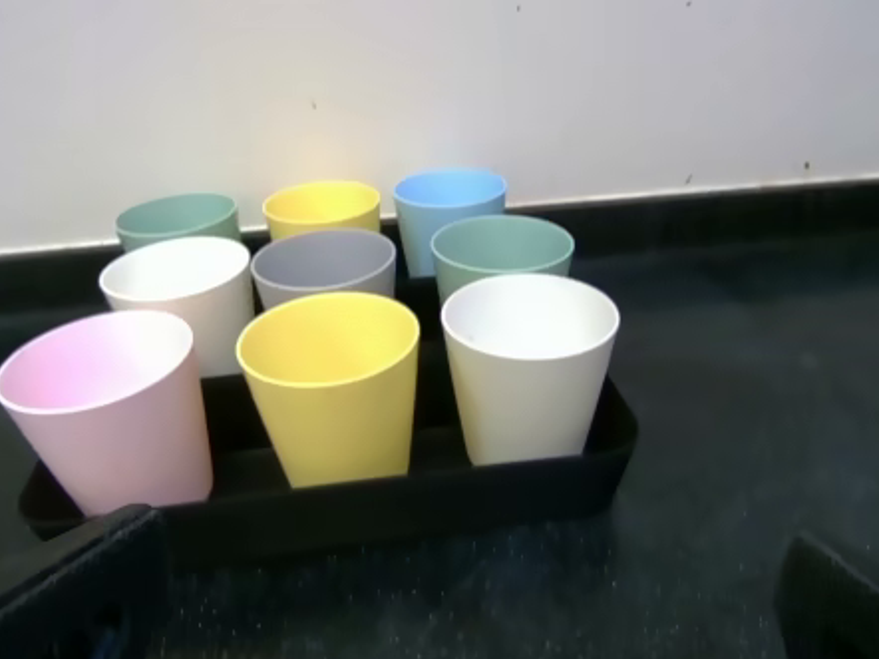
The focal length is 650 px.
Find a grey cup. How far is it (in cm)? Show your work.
Pixel: (323, 267)
Endpoints: (253, 274), (394, 260)
Apparent span = √((394 - 253)² + (274 - 260)²) = 142 px
True span ≈ 7.6 cm
Distance from the camera = focal length × true span / apparent span = 650 × 7.6 / 142 = 34.8 cm
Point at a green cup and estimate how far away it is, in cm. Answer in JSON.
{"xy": [502, 253], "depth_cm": 37.4}
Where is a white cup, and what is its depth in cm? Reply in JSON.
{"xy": [527, 367], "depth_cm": 24.7}
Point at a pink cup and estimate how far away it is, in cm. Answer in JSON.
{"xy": [106, 407], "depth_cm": 23.2}
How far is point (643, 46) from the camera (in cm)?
45.2
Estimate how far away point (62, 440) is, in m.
0.235
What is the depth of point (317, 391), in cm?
23.7
